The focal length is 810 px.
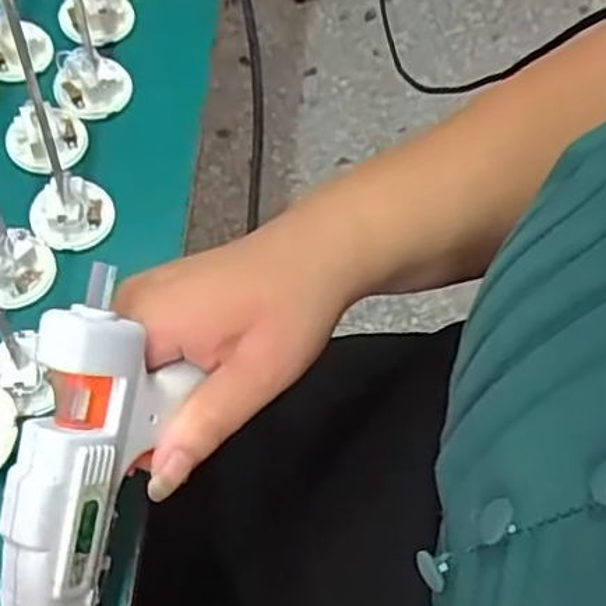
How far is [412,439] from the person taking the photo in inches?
27.23

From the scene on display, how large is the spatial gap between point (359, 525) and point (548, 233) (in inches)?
19.41

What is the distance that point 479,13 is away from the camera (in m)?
1.544

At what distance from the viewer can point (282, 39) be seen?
142.4 cm

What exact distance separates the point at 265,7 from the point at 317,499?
0.999 metres

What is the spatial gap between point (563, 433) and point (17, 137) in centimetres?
30.4

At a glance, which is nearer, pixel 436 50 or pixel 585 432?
pixel 585 432

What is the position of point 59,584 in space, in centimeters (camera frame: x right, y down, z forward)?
(-8.1, 9.3, 25.4)

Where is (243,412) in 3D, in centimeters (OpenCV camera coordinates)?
(-2.2, 4.1, 29.2)

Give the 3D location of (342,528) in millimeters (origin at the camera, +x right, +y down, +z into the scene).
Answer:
(34, 197, 684)

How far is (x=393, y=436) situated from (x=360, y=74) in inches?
36.10

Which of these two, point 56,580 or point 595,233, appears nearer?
point 595,233

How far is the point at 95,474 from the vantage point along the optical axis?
0.847ft

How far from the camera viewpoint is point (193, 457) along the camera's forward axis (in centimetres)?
28.9

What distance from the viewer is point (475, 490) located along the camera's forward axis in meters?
0.220

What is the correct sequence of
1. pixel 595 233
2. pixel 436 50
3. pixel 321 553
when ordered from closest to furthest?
pixel 595 233 < pixel 321 553 < pixel 436 50

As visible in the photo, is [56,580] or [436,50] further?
[436,50]

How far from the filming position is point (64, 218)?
1.231ft

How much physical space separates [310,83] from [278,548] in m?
0.918

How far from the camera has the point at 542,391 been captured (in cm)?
21.6

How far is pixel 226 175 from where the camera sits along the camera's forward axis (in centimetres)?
130.5

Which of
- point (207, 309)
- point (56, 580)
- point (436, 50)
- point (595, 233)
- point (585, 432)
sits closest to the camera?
point (585, 432)

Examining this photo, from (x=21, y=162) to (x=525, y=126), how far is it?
23.3 centimetres
